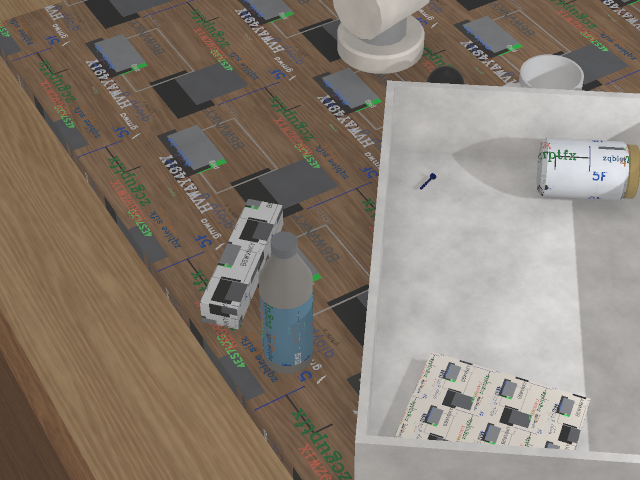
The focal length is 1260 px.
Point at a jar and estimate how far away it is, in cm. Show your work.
Location: (588, 169)
Opposite edges: (586, 198), (590, 140)
Span in pixels = √((590 − 586)² + (198 − 140)²) = 58 px
Actual span ≈ 7.7 cm
Depth = focal length × actual span ÷ span in pixels = 1260 × 7.7 ÷ 58 = 167.3 cm
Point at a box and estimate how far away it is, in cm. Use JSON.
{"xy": [241, 264], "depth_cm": 158.6}
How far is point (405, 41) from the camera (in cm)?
191.7
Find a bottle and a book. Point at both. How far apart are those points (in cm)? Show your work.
Bottle: pixel (286, 307), depth ≈ 142.6 cm
Book: pixel (490, 408), depth ≈ 145.2 cm
Offset across the image ≈ 26.2 cm
Depth offset = 145.2 − 142.6 = 2.6 cm
Total distance = √(offset across the image² + depth offset²) = √(26.2² + 2.6²) = 26.3 cm
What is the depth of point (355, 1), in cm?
185.4
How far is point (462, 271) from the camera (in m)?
1.623
